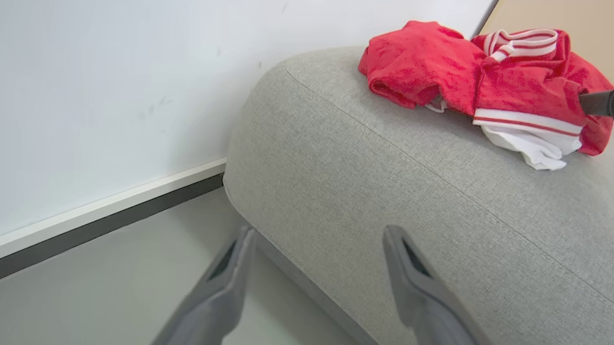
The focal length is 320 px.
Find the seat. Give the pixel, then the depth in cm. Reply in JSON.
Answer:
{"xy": [447, 209], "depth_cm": 31.1}

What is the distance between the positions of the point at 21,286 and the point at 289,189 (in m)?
0.389

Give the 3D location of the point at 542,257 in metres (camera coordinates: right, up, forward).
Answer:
(0.218, -0.078, 0.278)

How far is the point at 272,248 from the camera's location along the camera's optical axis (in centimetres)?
48.2

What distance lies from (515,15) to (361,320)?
141.4 centimetres

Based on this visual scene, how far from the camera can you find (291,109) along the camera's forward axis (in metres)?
0.394

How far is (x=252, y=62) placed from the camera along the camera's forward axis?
1.852ft

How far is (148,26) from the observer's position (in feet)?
1.300

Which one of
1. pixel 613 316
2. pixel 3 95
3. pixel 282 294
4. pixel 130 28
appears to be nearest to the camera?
pixel 613 316

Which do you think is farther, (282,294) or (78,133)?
(282,294)

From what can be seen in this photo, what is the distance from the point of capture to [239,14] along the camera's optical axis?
489 mm

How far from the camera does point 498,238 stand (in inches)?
11.49

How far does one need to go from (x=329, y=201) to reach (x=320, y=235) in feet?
0.167

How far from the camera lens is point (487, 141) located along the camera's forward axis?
1.167ft

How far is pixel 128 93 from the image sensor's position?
1.385ft

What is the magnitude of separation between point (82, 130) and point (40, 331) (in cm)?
26.0

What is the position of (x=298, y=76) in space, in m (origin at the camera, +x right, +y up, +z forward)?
(-0.011, 0.119, 0.409)

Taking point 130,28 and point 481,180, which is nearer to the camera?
point 481,180
